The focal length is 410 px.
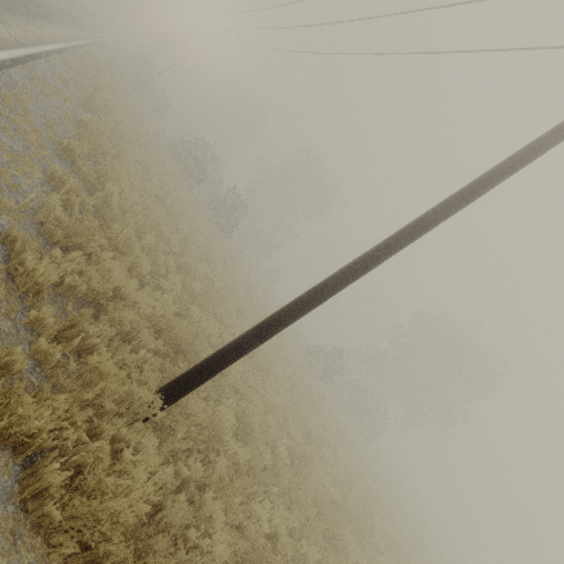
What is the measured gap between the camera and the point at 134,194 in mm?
12595

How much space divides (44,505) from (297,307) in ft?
11.1

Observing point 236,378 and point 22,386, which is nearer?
point 22,386

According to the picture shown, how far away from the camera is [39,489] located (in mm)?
3511

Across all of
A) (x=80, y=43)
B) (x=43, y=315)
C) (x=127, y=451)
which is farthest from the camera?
(x=80, y=43)

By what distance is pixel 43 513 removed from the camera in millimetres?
3522

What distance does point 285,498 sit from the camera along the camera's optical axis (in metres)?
9.01

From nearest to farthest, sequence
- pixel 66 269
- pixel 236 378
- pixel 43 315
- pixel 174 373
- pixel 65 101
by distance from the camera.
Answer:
1. pixel 43 315
2. pixel 66 269
3. pixel 174 373
4. pixel 236 378
5. pixel 65 101

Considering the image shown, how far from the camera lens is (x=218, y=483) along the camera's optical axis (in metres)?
6.37

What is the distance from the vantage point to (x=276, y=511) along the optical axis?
786 cm

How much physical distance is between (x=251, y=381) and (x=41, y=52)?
42.8ft

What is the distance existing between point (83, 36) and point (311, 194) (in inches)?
1063

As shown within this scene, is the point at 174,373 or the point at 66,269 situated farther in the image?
the point at 174,373

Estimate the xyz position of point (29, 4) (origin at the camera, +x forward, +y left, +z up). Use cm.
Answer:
(1625, 1043, 1147)

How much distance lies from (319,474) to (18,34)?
1601 centimetres

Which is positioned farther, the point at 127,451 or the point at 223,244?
the point at 223,244
